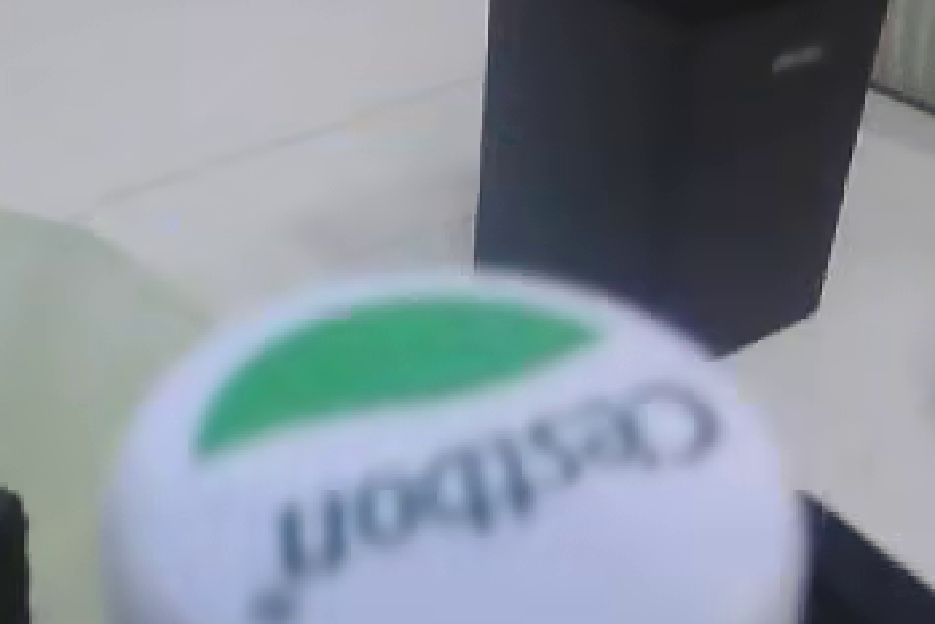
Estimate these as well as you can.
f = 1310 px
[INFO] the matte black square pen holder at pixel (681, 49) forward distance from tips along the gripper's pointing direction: 19.3 cm
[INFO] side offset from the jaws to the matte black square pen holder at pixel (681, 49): 7.1 cm to the right
